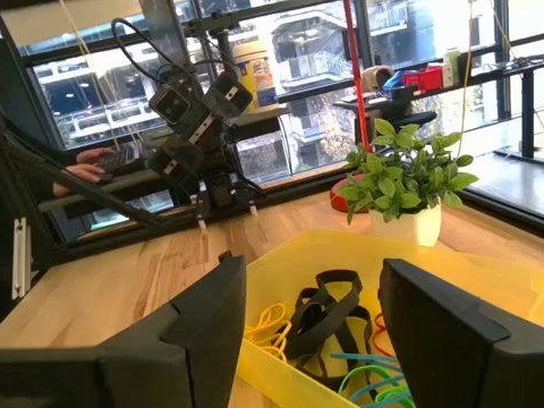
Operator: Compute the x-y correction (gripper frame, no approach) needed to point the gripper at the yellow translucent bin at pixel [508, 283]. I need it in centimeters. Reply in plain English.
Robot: To center the yellow translucent bin at pixel [508, 283] on the tool axis, the gripper moves 18.6 centimeters to the right and 12.1 centimeters down.
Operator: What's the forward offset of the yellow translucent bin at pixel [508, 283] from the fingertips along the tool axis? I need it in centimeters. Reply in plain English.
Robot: The fingertips would draw level with the yellow translucent bin at pixel [508, 283] after a forward move of 18.0 centimeters.
